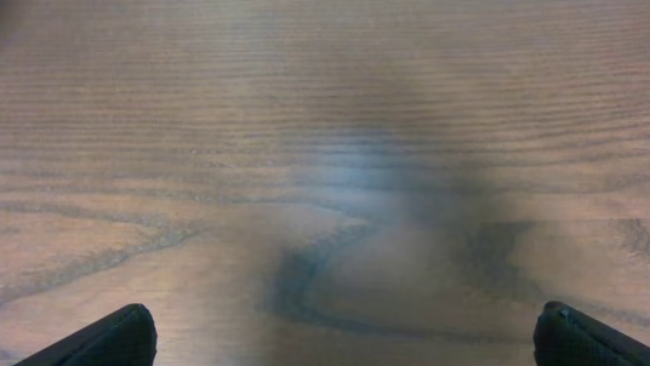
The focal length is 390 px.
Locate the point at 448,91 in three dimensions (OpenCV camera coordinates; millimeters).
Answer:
(71, -53, 224)

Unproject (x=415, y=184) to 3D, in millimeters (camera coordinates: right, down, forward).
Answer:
(46, 1, 199)

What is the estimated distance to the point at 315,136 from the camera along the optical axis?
0.212 meters

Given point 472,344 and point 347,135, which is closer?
point 472,344

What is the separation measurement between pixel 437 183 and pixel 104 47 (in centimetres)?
20.9

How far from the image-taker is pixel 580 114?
21.7 centimetres

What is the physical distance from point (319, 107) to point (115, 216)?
0.117 m

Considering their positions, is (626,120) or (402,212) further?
(626,120)

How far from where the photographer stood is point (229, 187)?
0.199 m

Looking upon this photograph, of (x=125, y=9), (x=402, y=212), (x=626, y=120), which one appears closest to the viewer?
(x=402, y=212)

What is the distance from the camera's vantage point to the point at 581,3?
0.257 metres

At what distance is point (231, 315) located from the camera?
172mm

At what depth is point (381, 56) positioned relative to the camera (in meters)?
0.236

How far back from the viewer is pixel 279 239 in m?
0.187

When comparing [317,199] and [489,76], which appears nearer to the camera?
[317,199]

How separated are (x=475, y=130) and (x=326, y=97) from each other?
84 mm

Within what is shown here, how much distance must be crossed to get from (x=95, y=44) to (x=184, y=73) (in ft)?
0.200

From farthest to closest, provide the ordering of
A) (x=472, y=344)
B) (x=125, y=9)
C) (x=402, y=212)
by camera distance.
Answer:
(x=125, y=9) → (x=402, y=212) → (x=472, y=344)

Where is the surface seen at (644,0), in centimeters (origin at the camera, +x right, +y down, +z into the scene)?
(21.6, -12.4, 25.8)

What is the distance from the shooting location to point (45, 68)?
0.233 meters

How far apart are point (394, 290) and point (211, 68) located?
0.161 metres

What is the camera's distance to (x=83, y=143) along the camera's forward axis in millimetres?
211

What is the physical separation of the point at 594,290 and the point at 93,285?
0.746 ft
